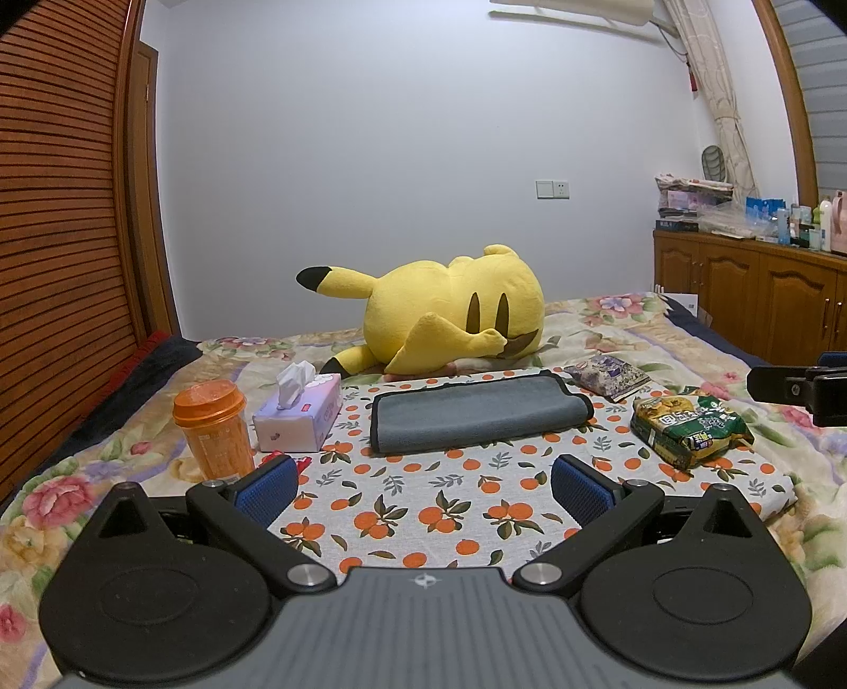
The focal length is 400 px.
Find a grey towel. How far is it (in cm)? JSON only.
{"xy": [478, 410], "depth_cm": 55.1}
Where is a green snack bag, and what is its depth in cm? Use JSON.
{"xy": [687, 423], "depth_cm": 40.0}
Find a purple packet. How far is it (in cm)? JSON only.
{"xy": [609, 374], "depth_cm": 59.3}
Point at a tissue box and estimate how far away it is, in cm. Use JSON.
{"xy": [299, 413], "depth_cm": 48.8}
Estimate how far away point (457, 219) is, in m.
1.737
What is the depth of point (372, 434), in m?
0.495
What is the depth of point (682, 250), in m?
1.555
